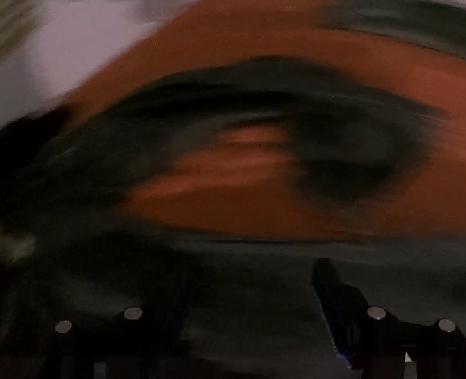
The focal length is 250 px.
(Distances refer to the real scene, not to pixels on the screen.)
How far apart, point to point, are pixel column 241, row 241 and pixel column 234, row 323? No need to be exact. about 8 centimetres
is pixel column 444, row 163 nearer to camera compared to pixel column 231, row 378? no
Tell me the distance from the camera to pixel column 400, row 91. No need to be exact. about 29 centimetres
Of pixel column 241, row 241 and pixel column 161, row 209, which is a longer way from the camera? pixel column 161, row 209
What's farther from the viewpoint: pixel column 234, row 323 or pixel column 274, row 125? pixel column 274, row 125
